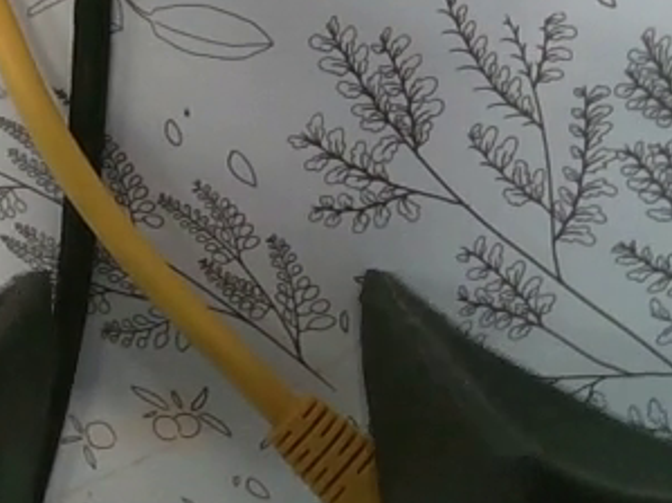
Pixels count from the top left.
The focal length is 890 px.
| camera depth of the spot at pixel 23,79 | 137 millimetres |
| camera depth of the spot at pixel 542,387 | 100 millimetres |
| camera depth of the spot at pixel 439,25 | 143 millimetres |
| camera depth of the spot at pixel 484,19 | 143 millimetres |
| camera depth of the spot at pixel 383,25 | 143 millimetres |
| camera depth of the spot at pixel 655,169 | 151 millimetres |
